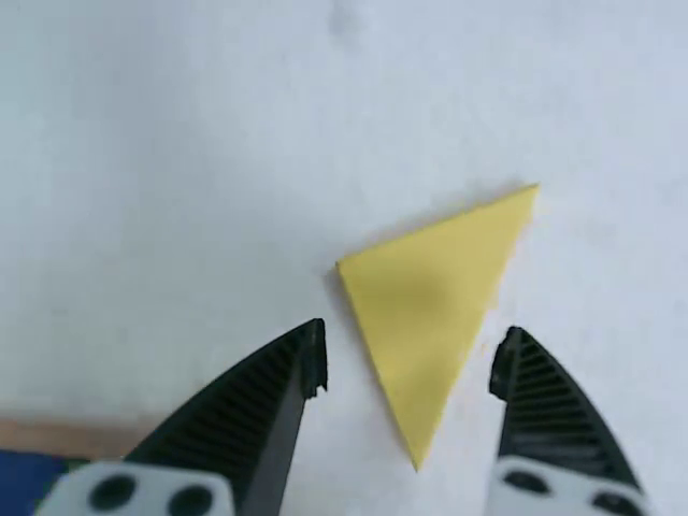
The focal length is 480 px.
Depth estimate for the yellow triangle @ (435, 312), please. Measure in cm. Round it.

16 cm.

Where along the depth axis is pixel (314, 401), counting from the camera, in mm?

Around 165 mm.

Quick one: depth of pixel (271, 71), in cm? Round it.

17 cm, roughly.

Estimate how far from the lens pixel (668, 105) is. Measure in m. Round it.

Somewhere near 0.16 m.

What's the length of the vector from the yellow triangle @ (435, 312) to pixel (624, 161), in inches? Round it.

Just about 3 in.

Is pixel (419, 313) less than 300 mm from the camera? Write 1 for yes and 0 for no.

1

